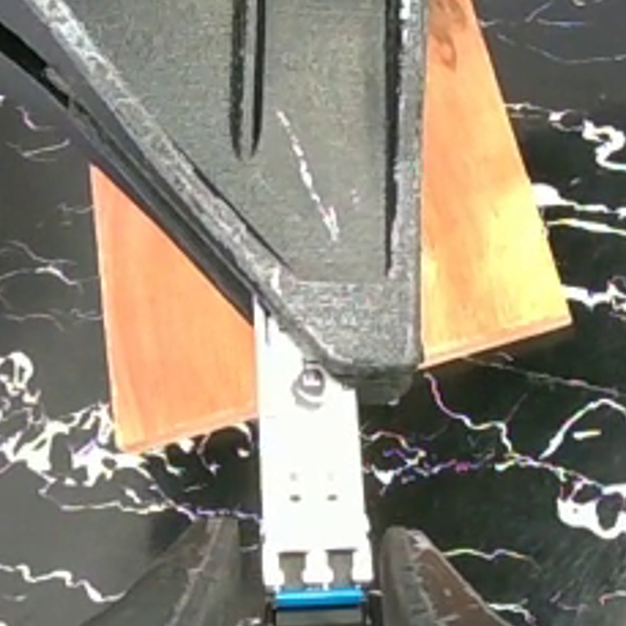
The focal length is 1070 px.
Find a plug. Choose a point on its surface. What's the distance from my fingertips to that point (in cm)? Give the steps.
Where the fingertips would meet: at (310, 561), depth ~ 14.9 cm
Plug: at (321, 474), depth ~ 13.9 cm
Forward = object depth - fingertip depth = 13.9 - 14.9 = -1.0 cm
Right of the fingertips ~ 0.2 cm
Down from the fingertips ~ -1.3 cm
Distance = sqrt(forward**2 + right**2 + down**2) = sqrt((-1.0)**2 + 0.2**2 + (-1.3)**2) = 1.7 cm
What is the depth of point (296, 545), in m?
0.136
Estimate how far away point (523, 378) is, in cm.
47.9
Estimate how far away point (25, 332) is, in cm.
57.5
